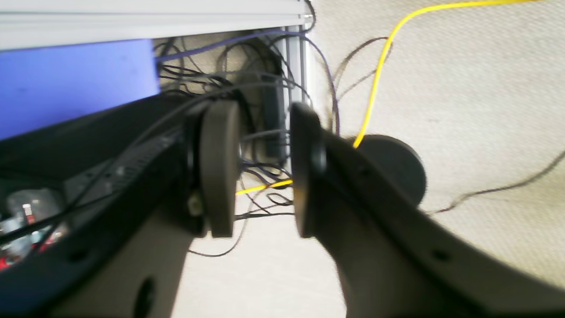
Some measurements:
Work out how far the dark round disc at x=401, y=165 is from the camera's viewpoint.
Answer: 69.7 centimetres
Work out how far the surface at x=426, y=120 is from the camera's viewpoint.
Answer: 67.0 centimetres
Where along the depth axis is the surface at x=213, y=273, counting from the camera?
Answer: 108.7 centimetres
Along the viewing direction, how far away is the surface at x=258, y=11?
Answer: 42.7 centimetres
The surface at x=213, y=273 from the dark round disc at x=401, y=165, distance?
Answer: 72.6 centimetres
